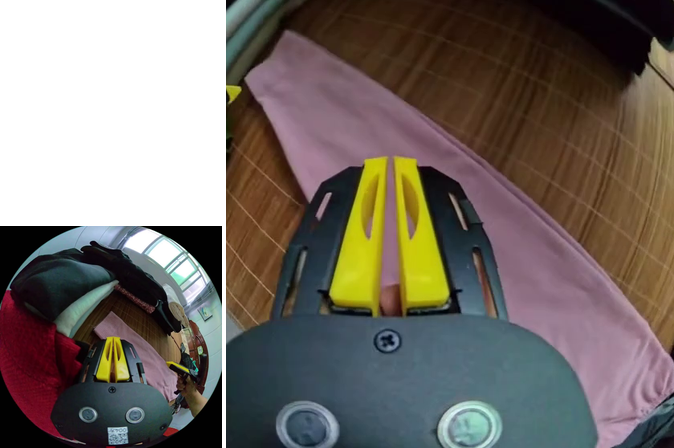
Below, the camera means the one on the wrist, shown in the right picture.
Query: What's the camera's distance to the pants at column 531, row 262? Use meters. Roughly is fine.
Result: 0.26m
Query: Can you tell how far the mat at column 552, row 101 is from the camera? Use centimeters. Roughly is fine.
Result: 26cm
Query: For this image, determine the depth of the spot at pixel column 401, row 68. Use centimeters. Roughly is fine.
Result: 25cm
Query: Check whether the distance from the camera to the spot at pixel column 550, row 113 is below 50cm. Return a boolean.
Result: true
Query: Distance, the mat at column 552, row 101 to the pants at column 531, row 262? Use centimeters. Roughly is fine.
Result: 20cm
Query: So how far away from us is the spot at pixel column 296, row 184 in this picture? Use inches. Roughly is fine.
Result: 10in
